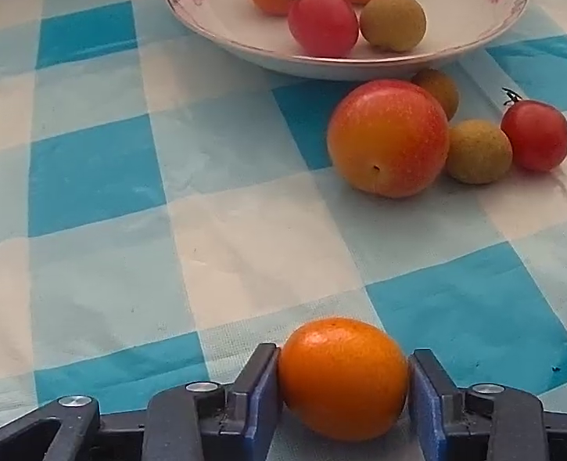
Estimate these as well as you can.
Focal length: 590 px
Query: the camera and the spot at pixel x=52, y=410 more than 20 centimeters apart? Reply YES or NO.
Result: NO
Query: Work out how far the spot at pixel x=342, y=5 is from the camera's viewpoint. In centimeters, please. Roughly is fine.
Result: Maybe 25 centimeters.
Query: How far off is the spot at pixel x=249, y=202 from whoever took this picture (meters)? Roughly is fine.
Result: Looks like 0.22 meters.
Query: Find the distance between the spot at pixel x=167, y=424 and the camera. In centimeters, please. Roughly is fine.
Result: About 9 centimeters.
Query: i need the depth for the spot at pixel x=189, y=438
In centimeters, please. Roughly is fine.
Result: Close to 9 centimeters.
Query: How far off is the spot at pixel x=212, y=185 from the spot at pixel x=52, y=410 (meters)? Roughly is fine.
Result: Looks like 0.14 meters.
